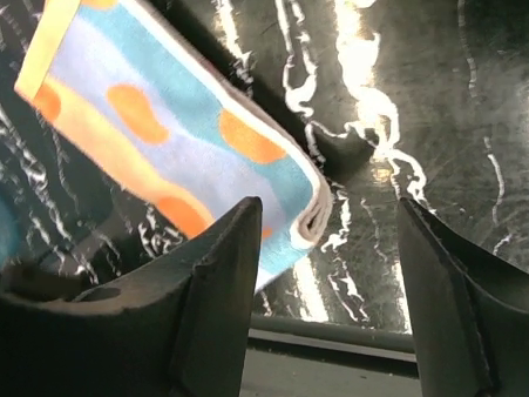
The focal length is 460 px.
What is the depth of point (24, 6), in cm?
31.3
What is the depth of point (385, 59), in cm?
23.5
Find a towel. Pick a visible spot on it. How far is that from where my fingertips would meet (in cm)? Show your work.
Where the fingertips would meet: pixel (327, 208), depth ≈ 14.9 cm
Towel: pixel (108, 73), depth ≈ 28.5 cm
Ahead = object depth − fingertip depth = 28.5 − 14.9 = 13.6 cm
Right of the fingertips ≈ -13.8 cm
Down from the fingertips ≈ -6.6 cm
Total distance = √(ahead² + right² + down²) = √(13.6² + (-13.8)² + (-6.6)²) = 20.5 cm
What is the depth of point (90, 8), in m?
0.265
